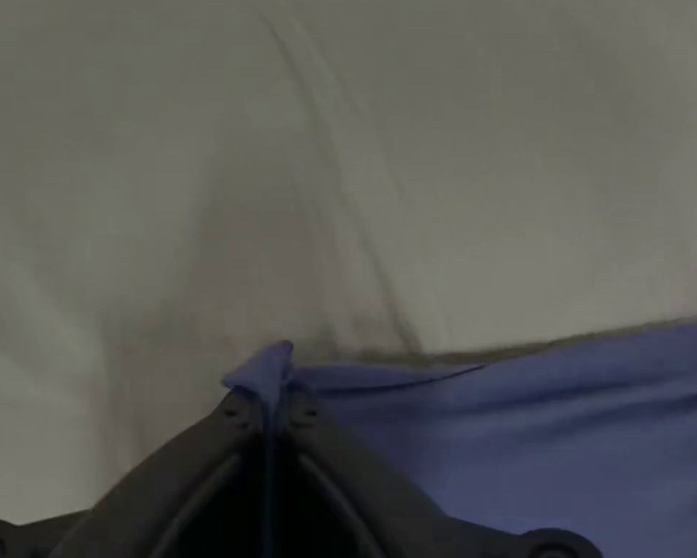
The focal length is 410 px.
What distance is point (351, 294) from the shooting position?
142mm

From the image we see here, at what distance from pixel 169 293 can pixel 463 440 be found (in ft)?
0.420

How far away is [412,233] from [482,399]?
2.90 inches

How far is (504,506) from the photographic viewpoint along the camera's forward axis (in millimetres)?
157

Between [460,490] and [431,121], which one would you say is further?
[431,121]

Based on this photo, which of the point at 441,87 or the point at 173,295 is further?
the point at 441,87

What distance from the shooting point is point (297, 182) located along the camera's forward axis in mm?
158

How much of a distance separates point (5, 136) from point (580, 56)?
1.224 feet

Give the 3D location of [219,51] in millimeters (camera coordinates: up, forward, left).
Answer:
(124, 191, 67)

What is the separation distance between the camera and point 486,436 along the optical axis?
162mm

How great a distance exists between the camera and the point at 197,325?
0.423ft

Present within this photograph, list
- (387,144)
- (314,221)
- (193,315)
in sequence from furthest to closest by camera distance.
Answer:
(387,144)
(314,221)
(193,315)

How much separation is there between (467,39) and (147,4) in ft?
0.711

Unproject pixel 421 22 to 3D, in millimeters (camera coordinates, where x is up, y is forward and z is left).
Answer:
(162, 229, -54)

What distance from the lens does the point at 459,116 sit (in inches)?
7.43

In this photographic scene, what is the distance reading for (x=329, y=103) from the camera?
0.180 meters

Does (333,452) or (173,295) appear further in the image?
(173,295)

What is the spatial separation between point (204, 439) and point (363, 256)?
8.6 cm

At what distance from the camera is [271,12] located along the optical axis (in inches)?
8.47

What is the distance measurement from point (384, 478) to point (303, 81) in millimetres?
177

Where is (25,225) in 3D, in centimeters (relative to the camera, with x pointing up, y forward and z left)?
(1.8, 13.2, 13.2)

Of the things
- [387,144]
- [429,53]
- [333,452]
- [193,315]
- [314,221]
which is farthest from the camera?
[429,53]

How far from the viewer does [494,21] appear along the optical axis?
0.246m
